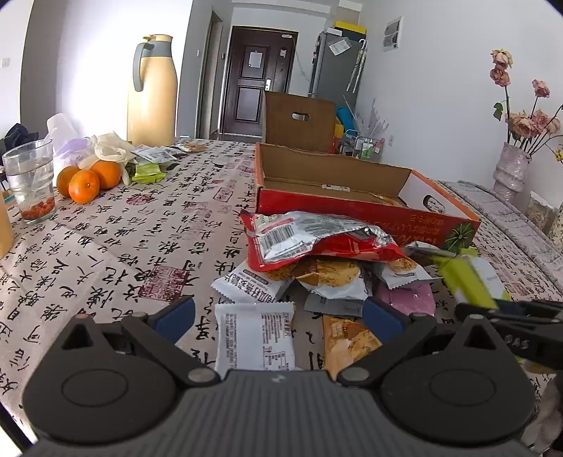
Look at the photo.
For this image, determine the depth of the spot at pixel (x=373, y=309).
12 cm
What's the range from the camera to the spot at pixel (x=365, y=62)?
254 cm
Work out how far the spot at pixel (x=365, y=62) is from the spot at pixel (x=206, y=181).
310 cm
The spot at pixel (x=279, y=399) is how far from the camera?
5 cm
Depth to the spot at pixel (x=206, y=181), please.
45 cm
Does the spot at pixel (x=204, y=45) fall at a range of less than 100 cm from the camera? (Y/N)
N
